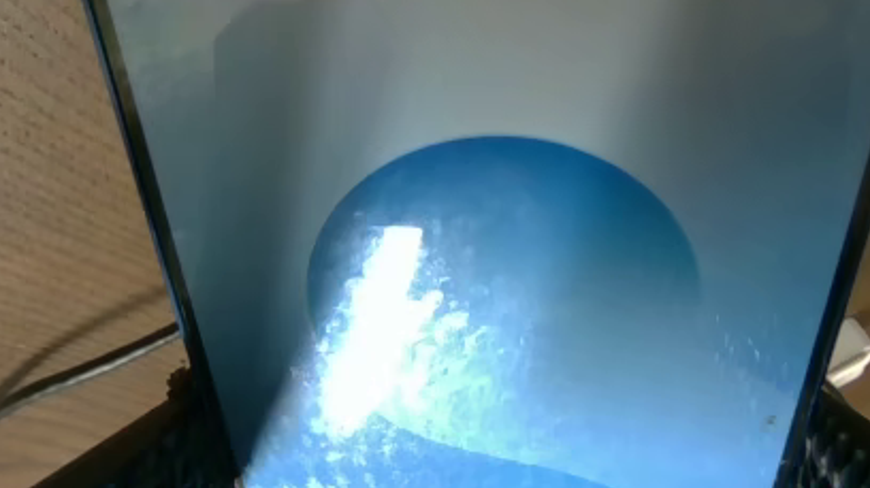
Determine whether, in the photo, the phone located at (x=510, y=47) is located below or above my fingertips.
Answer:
In the photo, the phone located at (x=510, y=47) is above the fingertips.
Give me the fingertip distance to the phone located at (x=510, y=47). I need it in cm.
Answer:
5.6 cm from the fingertips.
